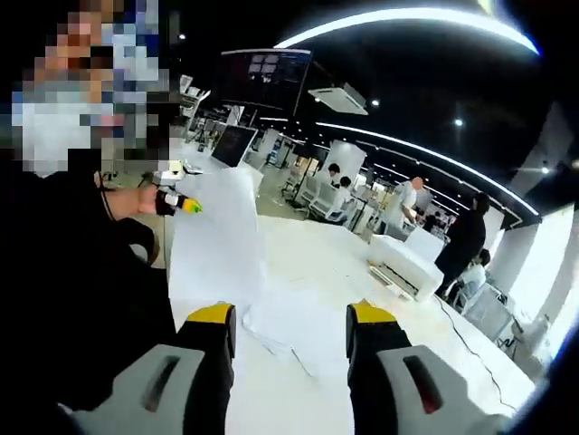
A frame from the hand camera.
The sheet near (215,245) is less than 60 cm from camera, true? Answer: yes
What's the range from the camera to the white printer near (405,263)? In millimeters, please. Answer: Looks like 743 mm.
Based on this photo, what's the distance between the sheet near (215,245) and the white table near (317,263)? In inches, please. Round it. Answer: It comes to 17 in.
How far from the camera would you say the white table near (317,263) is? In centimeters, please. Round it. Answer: Maybe 71 cm.
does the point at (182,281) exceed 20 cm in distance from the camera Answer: yes
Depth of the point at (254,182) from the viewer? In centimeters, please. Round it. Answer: 229 cm.
